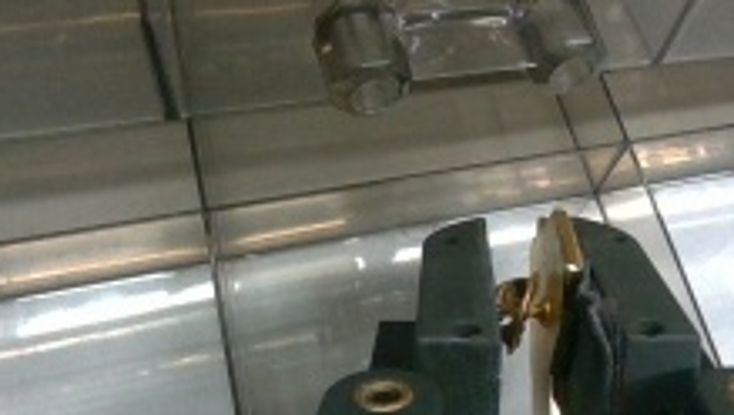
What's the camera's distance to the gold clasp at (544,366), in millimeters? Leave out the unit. 93
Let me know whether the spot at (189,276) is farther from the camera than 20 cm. Nope
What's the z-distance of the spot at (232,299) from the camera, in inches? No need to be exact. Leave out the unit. 5
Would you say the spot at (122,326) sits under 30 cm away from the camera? Yep
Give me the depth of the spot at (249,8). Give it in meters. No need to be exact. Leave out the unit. 0.09
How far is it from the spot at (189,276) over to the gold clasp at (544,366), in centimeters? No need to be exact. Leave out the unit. 7
